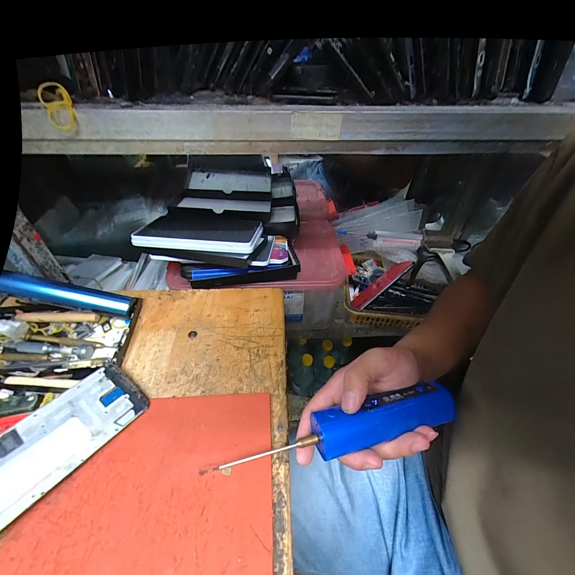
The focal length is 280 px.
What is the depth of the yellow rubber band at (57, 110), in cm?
24.7
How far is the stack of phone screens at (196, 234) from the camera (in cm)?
44.4
